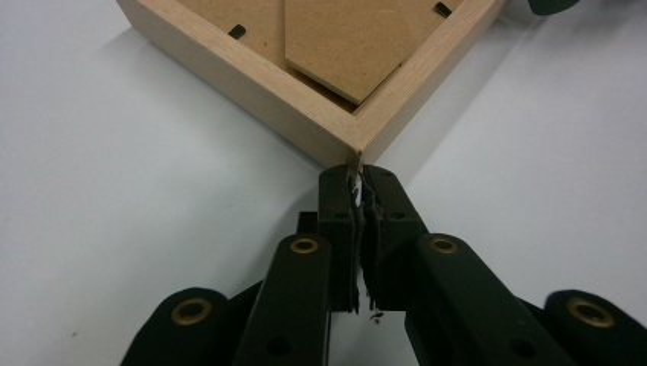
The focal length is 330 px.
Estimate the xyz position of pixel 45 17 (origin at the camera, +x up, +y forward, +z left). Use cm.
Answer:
(8.0, 15.9, 13.5)

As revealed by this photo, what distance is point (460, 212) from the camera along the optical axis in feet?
0.385

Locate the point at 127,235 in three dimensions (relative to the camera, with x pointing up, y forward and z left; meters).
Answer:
(-0.018, 0.115, 0.069)

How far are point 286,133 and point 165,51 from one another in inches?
2.87

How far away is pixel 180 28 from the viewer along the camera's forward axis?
104 millimetres

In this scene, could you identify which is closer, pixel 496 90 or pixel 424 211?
pixel 424 211

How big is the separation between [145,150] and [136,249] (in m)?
0.039

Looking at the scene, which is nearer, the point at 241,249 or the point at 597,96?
the point at 241,249

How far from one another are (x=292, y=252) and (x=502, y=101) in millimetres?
117

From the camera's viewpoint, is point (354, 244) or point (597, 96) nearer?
point (354, 244)

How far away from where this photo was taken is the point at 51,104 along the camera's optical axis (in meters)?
0.138

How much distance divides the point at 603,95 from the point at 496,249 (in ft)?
0.288

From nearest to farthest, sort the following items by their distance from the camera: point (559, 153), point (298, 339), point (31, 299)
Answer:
point (298, 339) < point (31, 299) < point (559, 153)

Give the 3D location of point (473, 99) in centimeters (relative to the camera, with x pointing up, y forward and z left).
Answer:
(3.5, 13.7, -6.3)

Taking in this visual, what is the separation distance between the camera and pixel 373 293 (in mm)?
80

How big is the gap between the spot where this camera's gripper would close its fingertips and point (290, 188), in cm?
2.4

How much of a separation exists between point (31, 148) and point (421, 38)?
169 millimetres

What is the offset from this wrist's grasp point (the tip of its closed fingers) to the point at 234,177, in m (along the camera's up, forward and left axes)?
(0.010, 0.010, 0.043)

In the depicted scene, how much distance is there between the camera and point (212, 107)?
0.450 feet

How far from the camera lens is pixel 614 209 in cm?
11.8

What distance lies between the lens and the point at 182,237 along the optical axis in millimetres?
115

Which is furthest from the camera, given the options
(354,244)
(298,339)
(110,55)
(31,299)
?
(110,55)

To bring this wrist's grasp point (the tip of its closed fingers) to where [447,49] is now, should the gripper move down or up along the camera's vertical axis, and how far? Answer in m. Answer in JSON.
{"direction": "up", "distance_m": 0.049}

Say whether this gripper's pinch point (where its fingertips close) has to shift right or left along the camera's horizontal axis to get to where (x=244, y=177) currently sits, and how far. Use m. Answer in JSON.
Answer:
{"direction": "left", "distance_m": 0.039}

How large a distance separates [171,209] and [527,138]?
13.8cm

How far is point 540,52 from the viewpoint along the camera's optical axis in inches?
5.83

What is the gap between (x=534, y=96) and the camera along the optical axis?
0.453 feet
